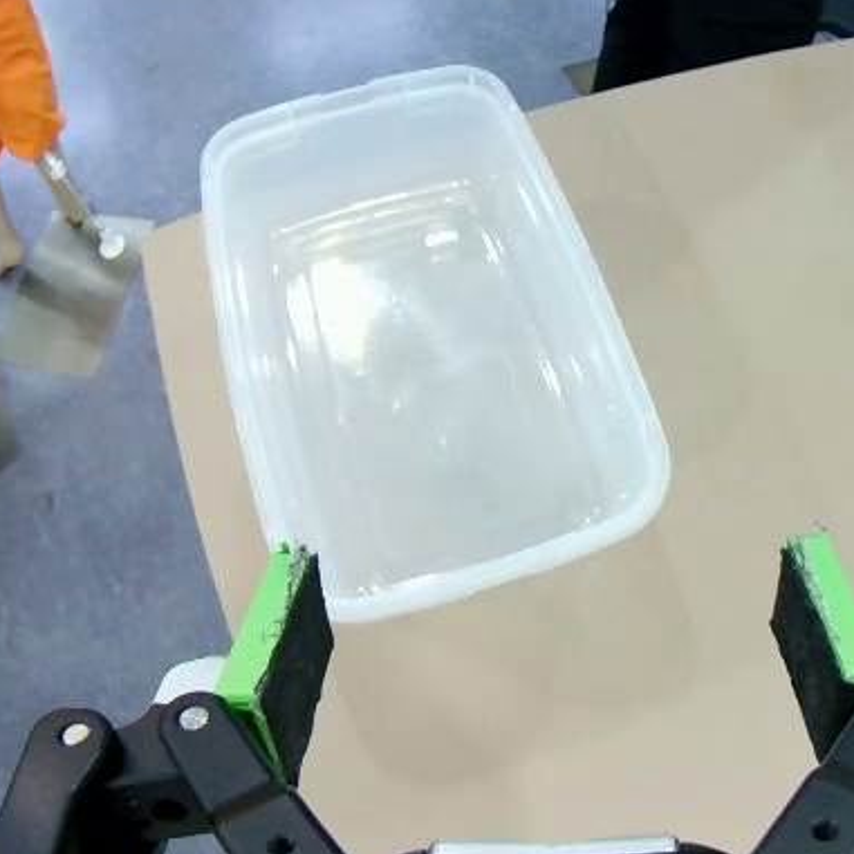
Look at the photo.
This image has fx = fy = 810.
<question>What's the camera depth reading for the translucent white bin (centimeters)?</question>
<answer>52.7 centimetres.</answer>
<question>From this photo, how wide is the translucent white bin (centimeters)?</question>
<answer>21.4 centimetres.</answer>
